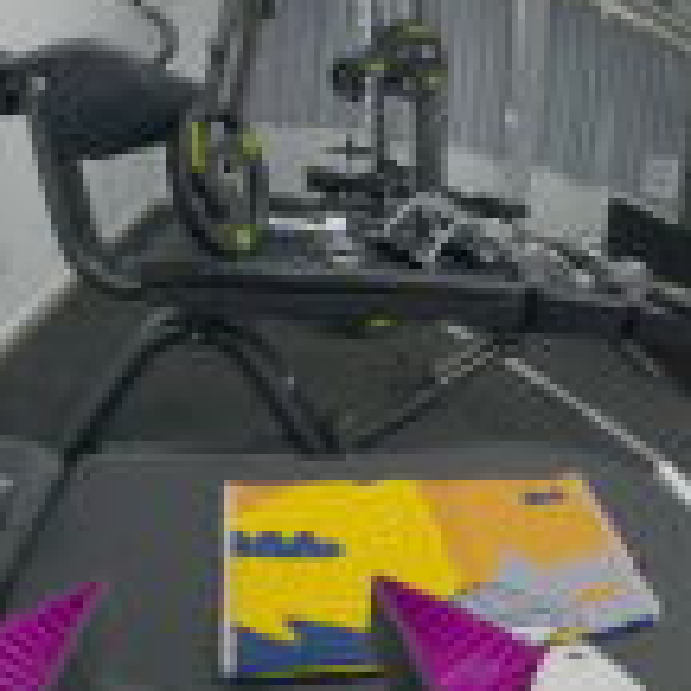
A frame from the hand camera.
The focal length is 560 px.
What depth would a depth sensor at the camera report for the point at (278,169)? A rough figure will do.
458 cm
which is deeper the point at (348,131) or the point at (630,617)
the point at (348,131)
Is the camera more than 68 cm away from the point at (355,521)? Answer yes or no.
no
What's the length of the vector from the point at (278,169) to the point at (348,131)? A rough figure will do.
69 cm
Tell me if the point at (175,387) is nearer to the camera than 80 cm. Answer yes or no.
no
Is the point at (156,220) nearer than 610 cm to the camera or not? Answer yes or no.
yes
depth from camera for the point at (566,604)
A rough figure will do.
39 cm
